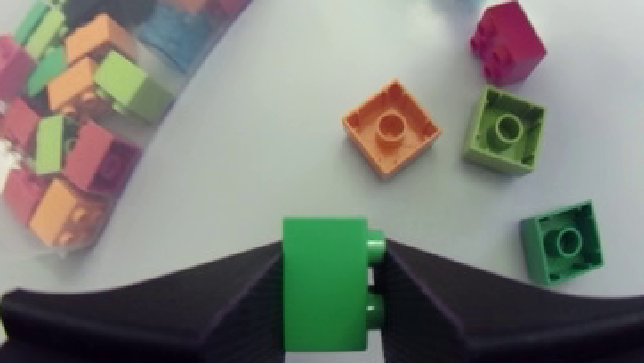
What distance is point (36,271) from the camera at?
Maybe 20.6 centimetres.
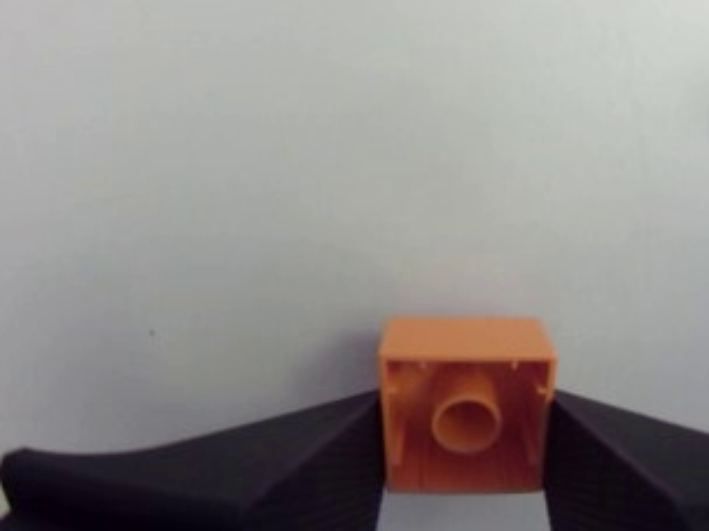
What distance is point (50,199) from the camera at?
Maybe 13.5 centimetres.
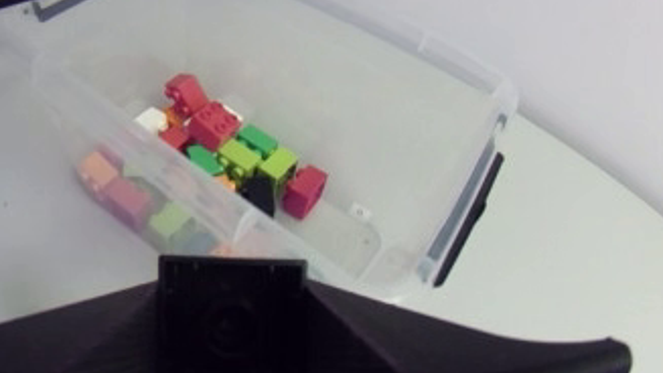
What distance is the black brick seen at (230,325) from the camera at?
Maybe 9.1 centimetres.
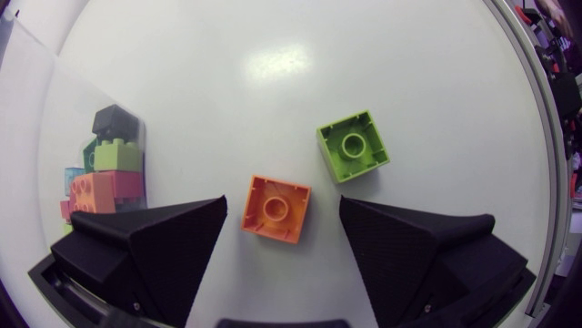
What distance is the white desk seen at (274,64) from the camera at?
Maybe 14.2 centimetres.
